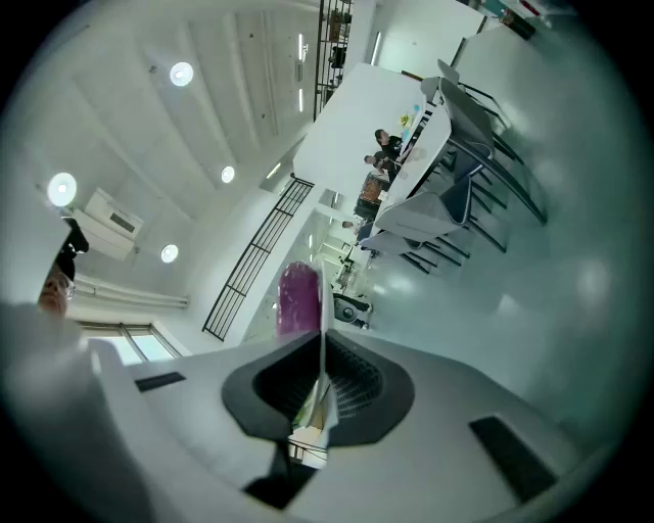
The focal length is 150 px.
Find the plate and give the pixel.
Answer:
[322,353]

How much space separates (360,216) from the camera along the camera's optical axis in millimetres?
5223

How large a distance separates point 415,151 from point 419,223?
0.66 meters

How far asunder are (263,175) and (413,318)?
7.06 metres

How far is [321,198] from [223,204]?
398.0cm

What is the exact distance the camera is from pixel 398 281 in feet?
7.67

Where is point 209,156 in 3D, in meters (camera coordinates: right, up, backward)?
(-4.248, 3.758, -4.298)

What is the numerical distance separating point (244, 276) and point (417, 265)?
5.03 meters

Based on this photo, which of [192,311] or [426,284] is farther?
[192,311]

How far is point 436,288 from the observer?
131.2 cm

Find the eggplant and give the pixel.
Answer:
[298, 297]

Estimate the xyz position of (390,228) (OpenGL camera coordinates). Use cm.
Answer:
(43.3, 20.0, -96.6)

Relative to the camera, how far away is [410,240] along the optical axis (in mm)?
1068

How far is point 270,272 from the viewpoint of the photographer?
489.5 cm

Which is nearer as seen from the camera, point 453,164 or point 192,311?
point 453,164

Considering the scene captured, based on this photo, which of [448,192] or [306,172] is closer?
[448,192]

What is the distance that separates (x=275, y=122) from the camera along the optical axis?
5887mm

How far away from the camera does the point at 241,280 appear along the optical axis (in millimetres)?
4822

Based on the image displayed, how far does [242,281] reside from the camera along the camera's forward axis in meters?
4.82
